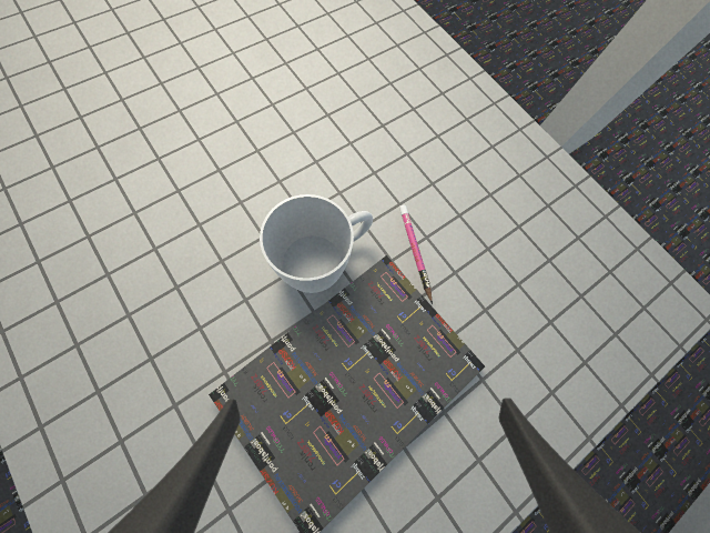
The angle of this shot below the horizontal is 72°.
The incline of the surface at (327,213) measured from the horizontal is 87°.
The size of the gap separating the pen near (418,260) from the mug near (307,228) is 2 in.
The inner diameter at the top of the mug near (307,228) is 3 in.
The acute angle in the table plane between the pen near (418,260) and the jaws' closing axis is 77°.
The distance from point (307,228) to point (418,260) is 5 in.
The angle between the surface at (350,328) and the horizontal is 0°.
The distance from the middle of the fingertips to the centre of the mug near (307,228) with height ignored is 5 in.
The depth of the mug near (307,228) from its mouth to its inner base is 3 in.
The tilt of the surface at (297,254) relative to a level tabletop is 0°.
